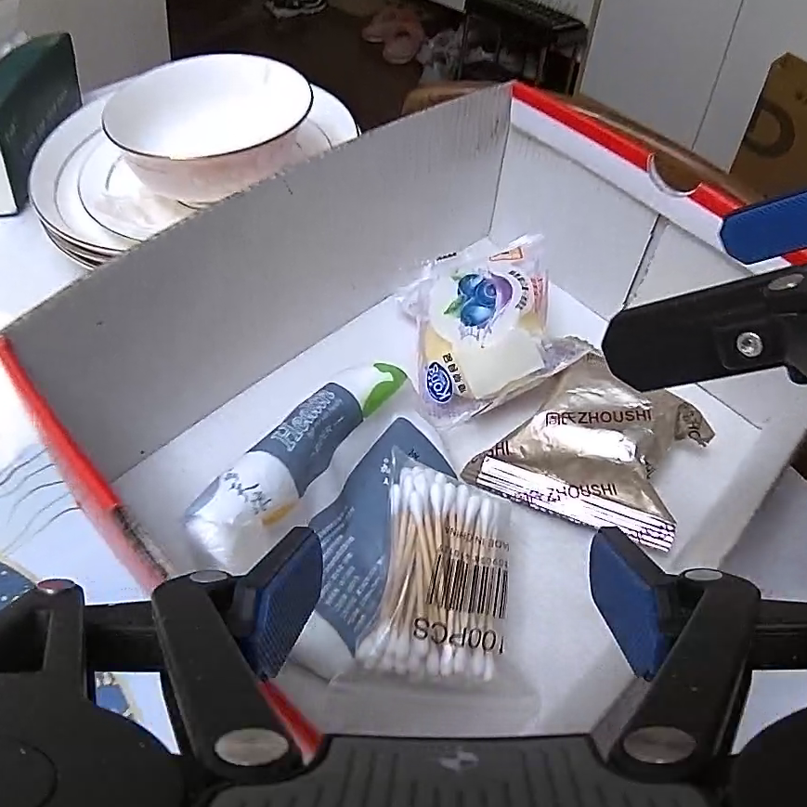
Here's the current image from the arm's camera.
If this shot were printed on clear film and looked at from the back, would the silver snack pouch appear on the left or right of the cotton swab pack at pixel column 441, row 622? Format: JSON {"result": "left"}
From the camera's viewpoint, on which side of the silver snack pouch is the cotton swab pack located: right or left? Format: JSON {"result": "left"}
